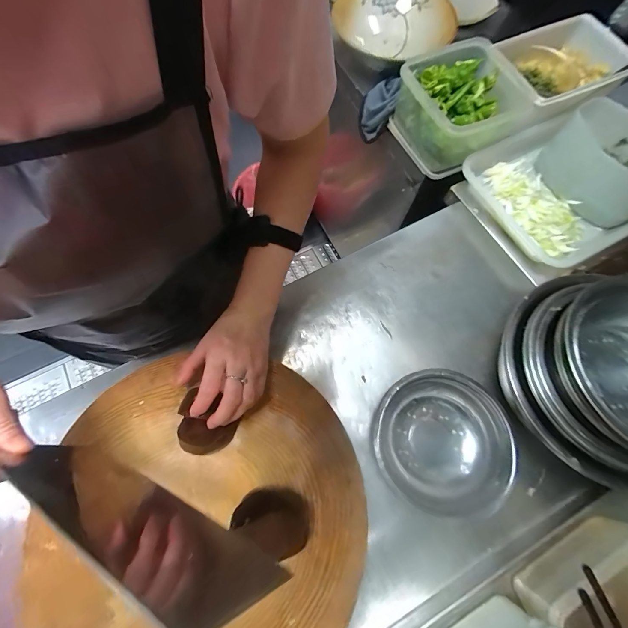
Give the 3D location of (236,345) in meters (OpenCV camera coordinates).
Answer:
(-0.086, 0.035, 0.344)

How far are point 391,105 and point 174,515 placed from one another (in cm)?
74.0

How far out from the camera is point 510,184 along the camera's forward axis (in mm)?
599

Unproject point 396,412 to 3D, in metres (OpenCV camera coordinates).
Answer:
(0.124, 0.149, 0.468)

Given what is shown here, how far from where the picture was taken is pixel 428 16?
2.239 ft

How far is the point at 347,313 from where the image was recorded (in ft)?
1.720

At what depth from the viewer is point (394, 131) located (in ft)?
2.148

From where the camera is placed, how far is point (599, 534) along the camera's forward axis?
375mm

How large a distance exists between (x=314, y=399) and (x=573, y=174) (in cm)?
63.7

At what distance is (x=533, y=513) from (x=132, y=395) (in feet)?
1.798

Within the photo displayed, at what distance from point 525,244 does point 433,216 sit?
172 millimetres

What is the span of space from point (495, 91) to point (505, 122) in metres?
0.064

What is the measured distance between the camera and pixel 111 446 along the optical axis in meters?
0.347

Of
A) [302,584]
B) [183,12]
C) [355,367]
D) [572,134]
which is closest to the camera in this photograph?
[183,12]

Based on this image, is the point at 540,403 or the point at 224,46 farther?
the point at 540,403

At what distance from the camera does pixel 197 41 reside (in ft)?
0.538

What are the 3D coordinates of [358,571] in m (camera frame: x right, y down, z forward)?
(0.046, 0.265, 0.318)

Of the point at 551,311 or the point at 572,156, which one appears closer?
the point at 551,311

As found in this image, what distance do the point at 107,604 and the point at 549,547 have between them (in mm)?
509

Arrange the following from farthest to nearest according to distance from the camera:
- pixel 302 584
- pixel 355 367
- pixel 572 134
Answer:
pixel 572 134, pixel 355 367, pixel 302 584

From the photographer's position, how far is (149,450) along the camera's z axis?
13.78 inches

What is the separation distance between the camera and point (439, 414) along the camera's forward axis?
1.542 feet

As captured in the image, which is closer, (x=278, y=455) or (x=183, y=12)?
(x=183, y=12)
